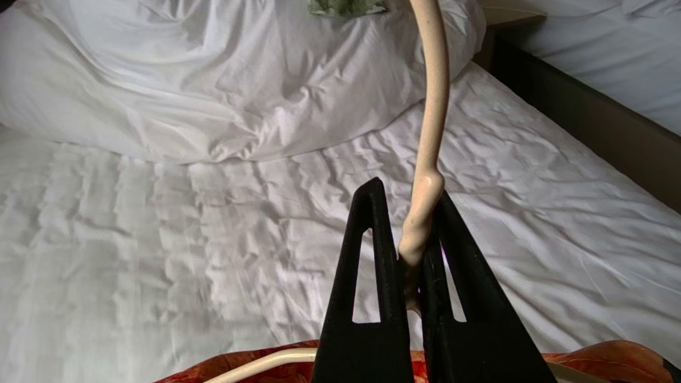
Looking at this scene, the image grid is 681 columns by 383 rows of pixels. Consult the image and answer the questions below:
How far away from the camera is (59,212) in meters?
0.758

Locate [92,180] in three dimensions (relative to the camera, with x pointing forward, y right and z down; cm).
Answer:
(82.3, -46.7, -2.0)

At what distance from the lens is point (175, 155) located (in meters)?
0.829

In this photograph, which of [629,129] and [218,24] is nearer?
[218,24]

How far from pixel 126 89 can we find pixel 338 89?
40.3cm

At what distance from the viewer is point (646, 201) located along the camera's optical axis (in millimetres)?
639

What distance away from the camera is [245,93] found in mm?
779

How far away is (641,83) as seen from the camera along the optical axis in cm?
125.1

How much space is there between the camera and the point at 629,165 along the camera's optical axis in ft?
4.529

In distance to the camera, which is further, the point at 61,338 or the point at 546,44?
the point at 546,44

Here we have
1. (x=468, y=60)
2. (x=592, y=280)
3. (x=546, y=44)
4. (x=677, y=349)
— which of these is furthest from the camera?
(x=546, y=44)

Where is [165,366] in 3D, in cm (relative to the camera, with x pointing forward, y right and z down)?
(51.1, -21.1, 21.0)

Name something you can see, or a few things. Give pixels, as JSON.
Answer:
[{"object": "cream hanger", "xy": [431, 101]}]

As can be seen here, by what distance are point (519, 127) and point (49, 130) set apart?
0.962m

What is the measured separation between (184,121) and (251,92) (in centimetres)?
14.0

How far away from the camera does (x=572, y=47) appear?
57.41 inches

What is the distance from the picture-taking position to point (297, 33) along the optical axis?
0.766 metres

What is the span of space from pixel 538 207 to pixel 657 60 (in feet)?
2.944
